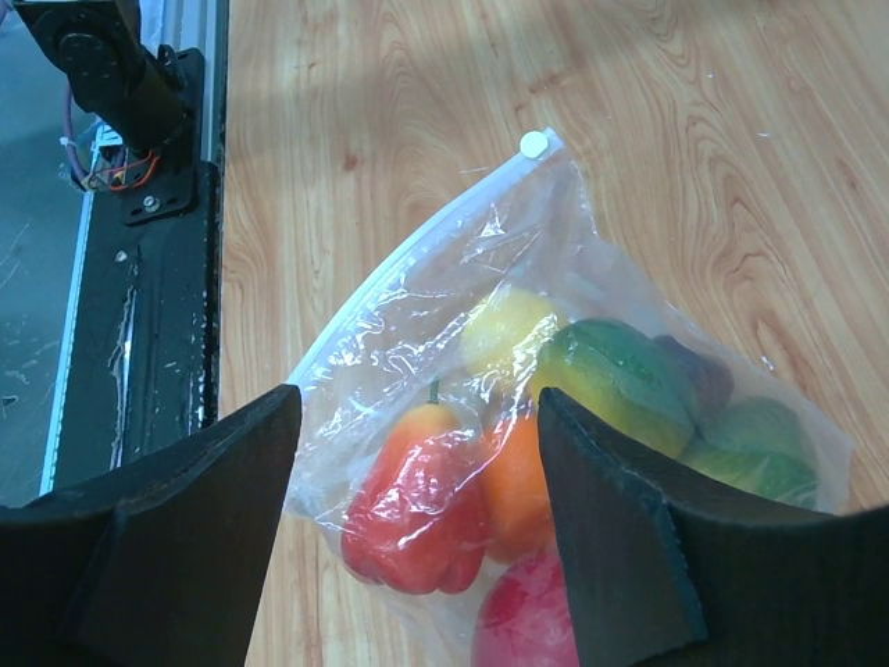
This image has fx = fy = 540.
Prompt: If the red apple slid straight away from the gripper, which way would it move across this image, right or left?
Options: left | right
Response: right

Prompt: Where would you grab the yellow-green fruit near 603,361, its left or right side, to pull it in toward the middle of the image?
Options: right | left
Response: left

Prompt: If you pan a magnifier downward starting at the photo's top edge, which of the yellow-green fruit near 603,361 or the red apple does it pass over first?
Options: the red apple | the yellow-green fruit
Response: the yellow-green fruit

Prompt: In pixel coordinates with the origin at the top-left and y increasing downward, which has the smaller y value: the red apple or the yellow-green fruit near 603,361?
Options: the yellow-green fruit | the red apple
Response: the yellow-green fruit

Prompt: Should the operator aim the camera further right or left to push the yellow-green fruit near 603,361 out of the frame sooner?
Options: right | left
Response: left

